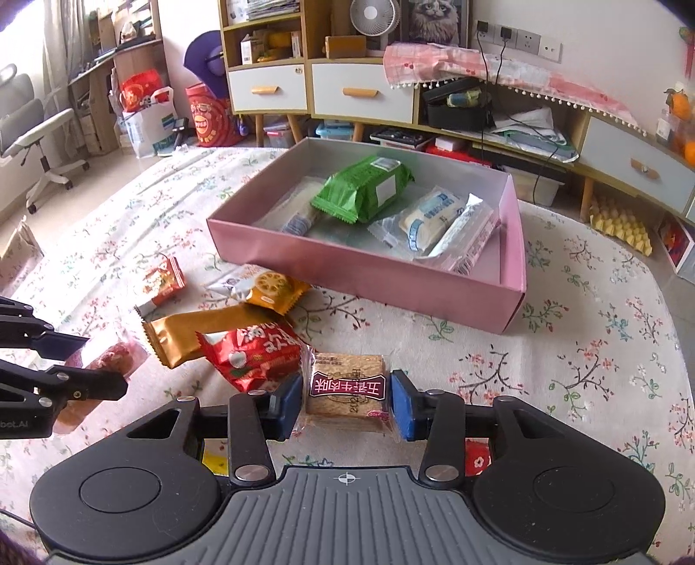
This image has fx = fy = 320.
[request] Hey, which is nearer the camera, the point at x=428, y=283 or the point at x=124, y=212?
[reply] Pretty sure it's the point at x=428, y=283.
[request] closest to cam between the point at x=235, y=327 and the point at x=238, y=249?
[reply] The point at x=235, y=327 sits closer.
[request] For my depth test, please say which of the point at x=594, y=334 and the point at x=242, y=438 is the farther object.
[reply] It's the point at x=594, y=334.
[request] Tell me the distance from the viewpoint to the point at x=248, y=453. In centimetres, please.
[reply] Maybe 6.3 cm.
